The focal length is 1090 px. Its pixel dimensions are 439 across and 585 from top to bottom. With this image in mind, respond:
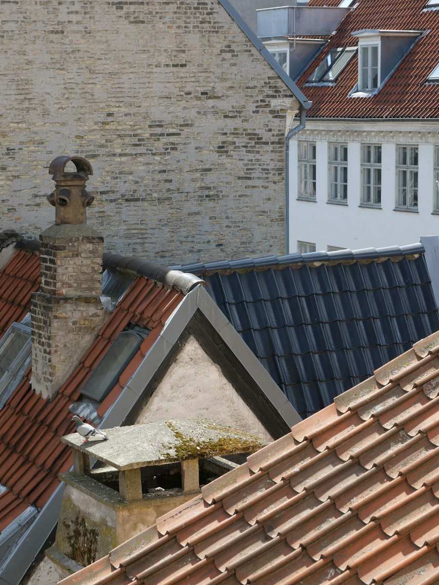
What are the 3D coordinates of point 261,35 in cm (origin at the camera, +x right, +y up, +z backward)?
(138, 839, -3565)

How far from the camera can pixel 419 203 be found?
2876 centimetres

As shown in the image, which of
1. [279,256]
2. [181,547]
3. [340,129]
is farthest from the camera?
[340,129]

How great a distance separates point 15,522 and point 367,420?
15.6ft

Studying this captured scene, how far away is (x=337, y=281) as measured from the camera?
38.6ft

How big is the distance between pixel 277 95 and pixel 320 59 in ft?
63.8

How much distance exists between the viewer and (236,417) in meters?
9.48

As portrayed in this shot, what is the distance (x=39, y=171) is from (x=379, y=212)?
18209 mm

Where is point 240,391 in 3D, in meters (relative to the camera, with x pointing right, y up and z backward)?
(0.18, -0.86, -9.47)

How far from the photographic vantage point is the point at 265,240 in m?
15.2

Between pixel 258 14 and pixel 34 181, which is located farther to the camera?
pixel 258 14

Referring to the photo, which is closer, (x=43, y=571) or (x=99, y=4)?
(x=43, y=571)

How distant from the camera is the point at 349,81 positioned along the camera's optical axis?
105ft

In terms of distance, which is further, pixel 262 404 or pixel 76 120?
pixel 76 120

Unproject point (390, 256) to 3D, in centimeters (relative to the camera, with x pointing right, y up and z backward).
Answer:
(192, 41, -1222)

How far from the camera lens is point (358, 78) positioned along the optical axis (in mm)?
31241

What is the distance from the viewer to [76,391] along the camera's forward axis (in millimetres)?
9777

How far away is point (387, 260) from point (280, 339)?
1912 mm

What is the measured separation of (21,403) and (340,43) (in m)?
25.1

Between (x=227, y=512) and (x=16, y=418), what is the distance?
18.7ft

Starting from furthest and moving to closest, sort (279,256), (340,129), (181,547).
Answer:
(340,129) → (279,256) → (181,547)

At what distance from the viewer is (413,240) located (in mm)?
28983

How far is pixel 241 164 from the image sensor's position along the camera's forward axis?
14815mm
